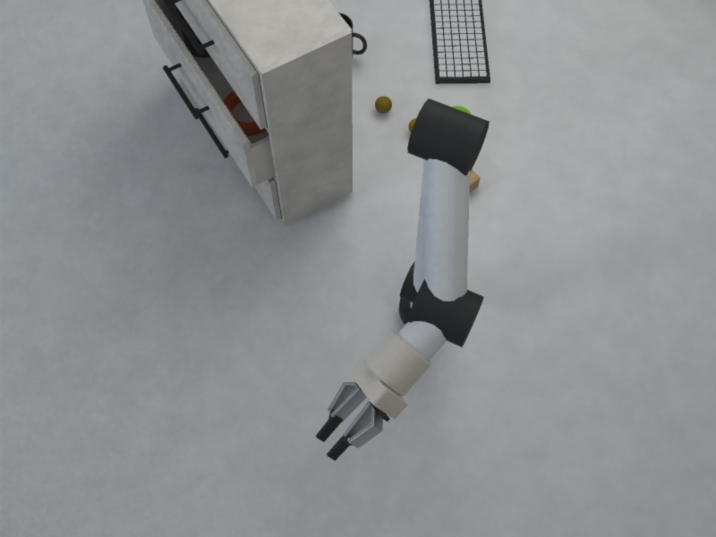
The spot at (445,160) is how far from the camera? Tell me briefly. It's 3.6 feet away.
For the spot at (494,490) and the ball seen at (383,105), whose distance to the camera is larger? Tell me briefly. That's the ball seen at (383,105).
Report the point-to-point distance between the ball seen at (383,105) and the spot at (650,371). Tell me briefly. The distance is about 2.7 feet.
